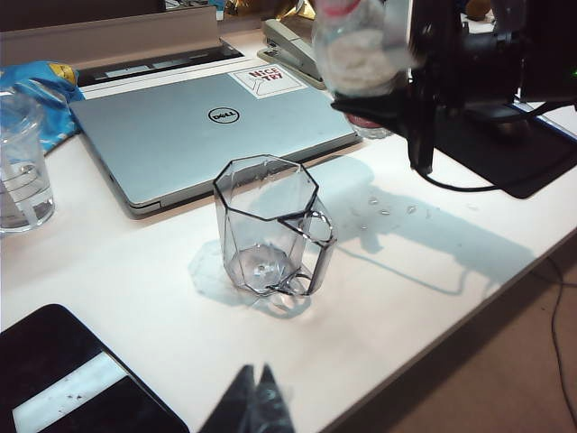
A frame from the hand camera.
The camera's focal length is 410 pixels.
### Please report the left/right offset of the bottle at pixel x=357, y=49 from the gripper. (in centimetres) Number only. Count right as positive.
+5.3

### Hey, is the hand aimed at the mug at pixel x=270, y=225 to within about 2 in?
No.

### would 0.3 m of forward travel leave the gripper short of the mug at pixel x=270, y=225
No.

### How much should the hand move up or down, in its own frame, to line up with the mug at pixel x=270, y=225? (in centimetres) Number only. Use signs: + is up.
-6.7

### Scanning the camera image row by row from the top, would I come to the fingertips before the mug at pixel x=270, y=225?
No.

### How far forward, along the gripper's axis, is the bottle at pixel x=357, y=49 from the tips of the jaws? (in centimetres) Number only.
27.0

